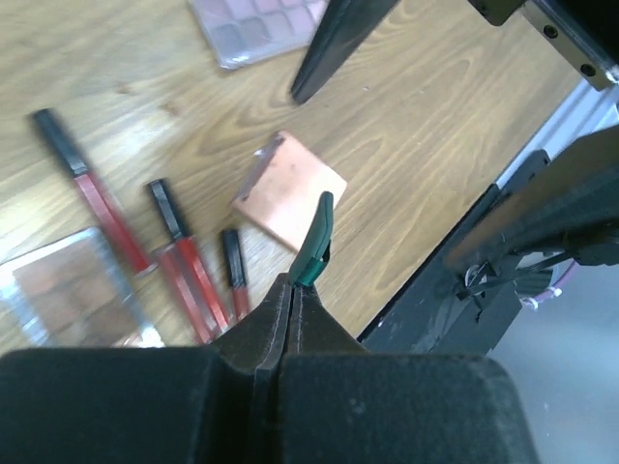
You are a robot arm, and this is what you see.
Input: Calculate the distance from the surface at (559, 383) to the surface at (122, 45). Reply in plain English.
Output: 0.546 meters or so.
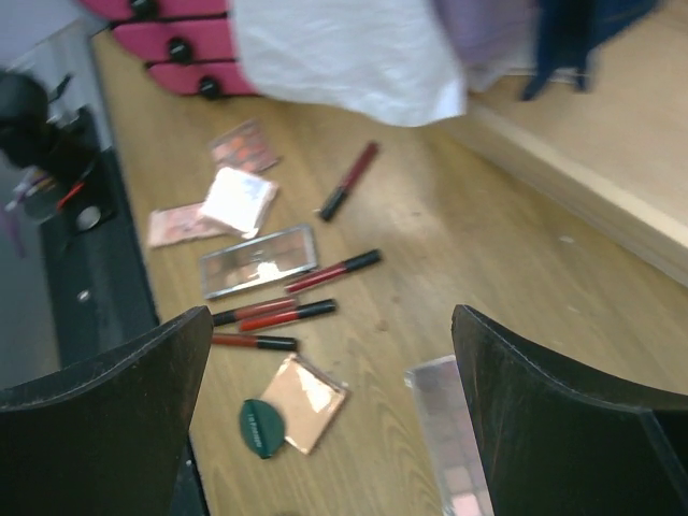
Input: Calculate the distance from the surface at (123, 495) to the surface at (530, 242). Reply in plain English.
Output: 0.378 meters or so.
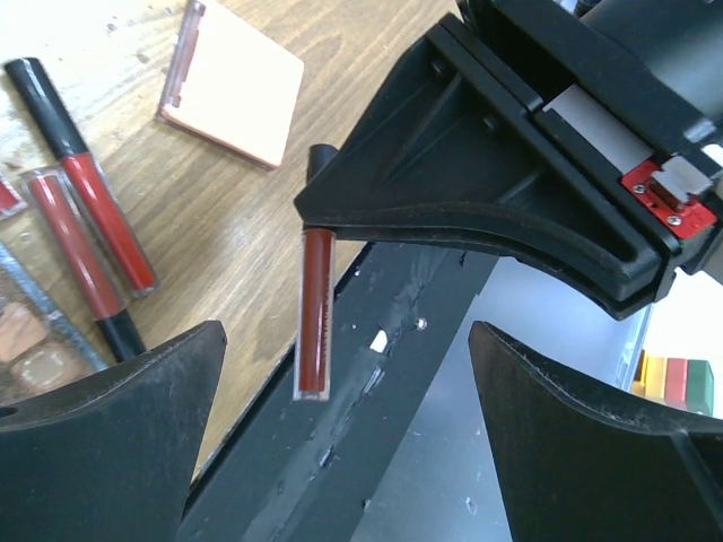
Input: Calculate the distance from the surface at (209, 52) to the surface at (23, 213). Reply in plain English.
Output: 0.114 meters or so.
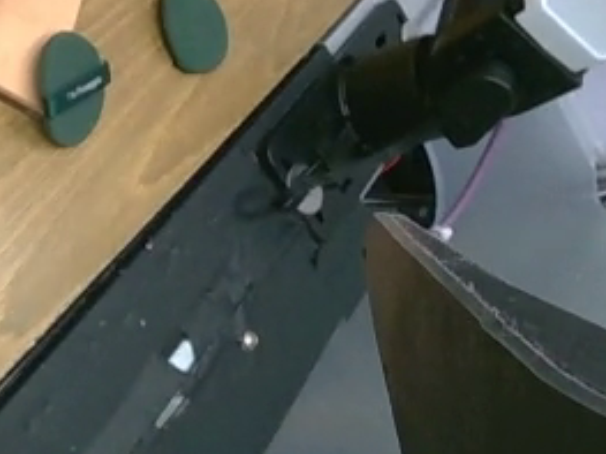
Input: Calculate the distance from the surface at (197, 443) to the surface at (307, 47). Reply in plain English.
Output: 0.252 meters or so.
